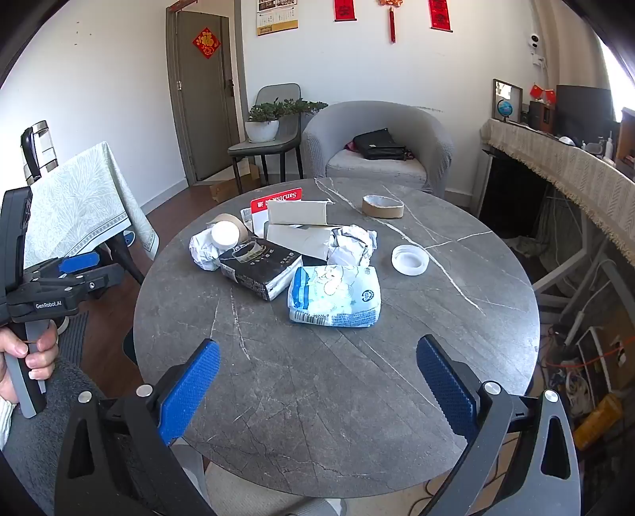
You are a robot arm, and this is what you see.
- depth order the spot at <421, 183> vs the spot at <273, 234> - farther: spot at <421, 183>
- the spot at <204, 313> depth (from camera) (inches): 8.2
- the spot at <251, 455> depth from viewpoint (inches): 4.5
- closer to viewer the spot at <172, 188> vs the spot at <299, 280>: spot at <299, 280>
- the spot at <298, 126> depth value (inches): 56.1
